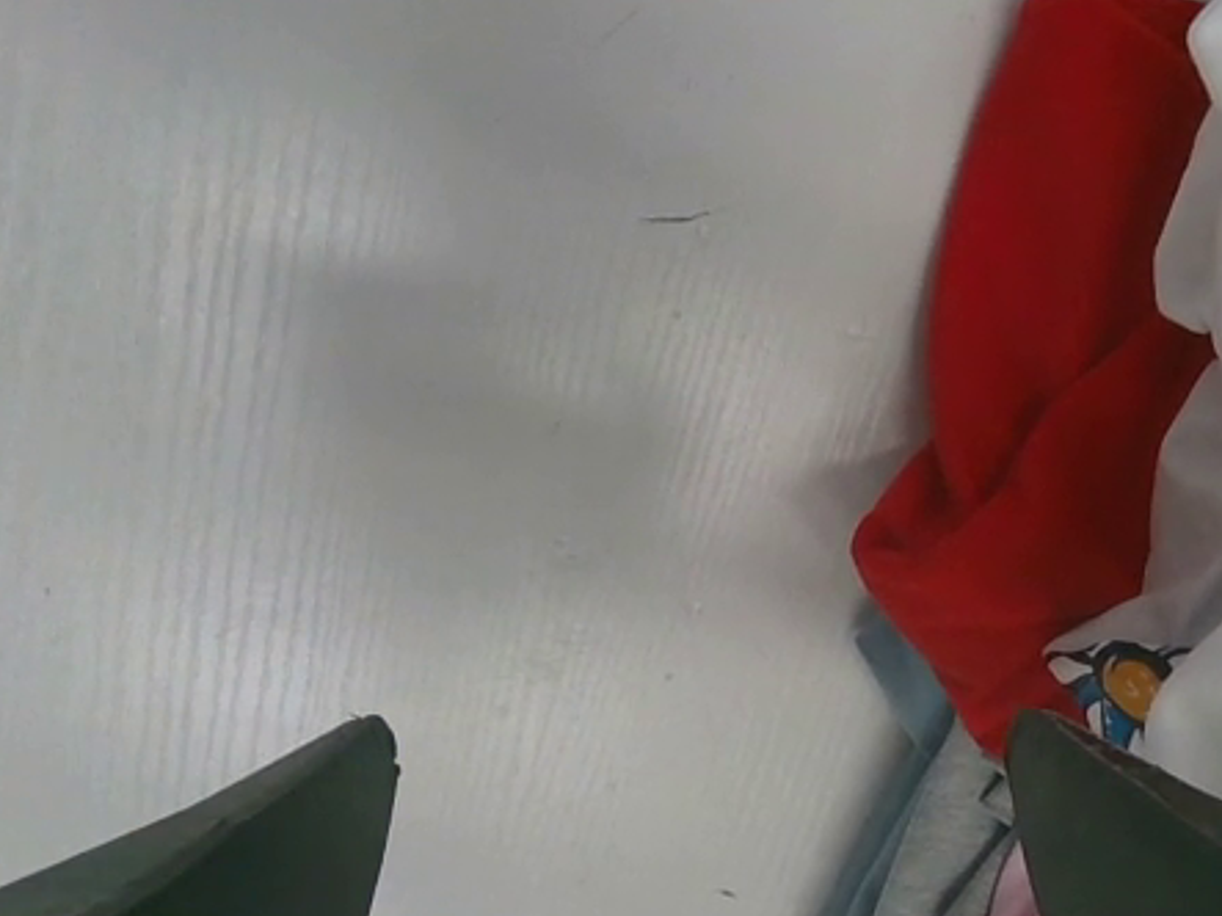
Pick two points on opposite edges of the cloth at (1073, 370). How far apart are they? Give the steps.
Actual span ≈ 5.8 cm
Edge pixels: (928, 329), (1182, 401)
Apparent span = sqrt((1182 - 928)^2 + (401 - 329)^2) = 264 px
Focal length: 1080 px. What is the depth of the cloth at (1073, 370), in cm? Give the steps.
Distance = focal length * actual span / apparent span = 1080 * 5.8 / 264 = 23.7 cm
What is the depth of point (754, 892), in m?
0.298
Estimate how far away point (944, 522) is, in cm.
23.6
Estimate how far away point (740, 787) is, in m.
0.286
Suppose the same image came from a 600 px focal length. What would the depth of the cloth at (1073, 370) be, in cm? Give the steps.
Distance = focal length * actual span / apparent span = 600 * 5.8 / 264 = 13.2 cm
